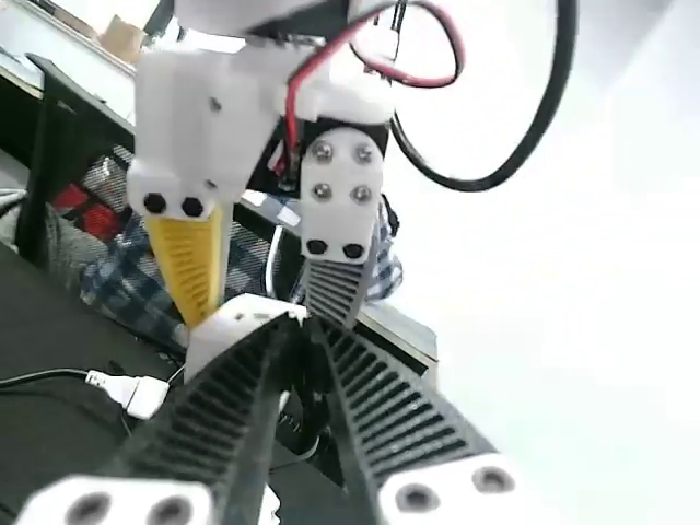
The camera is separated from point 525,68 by 1.6 metres.
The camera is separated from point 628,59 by 1.5 metres.
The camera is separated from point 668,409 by 1.2 metres.
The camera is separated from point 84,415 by 0.4 metres.
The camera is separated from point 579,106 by 1.5 metres.
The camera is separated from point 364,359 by 0.1 metres.
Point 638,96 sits 1.5 metres from the camera.
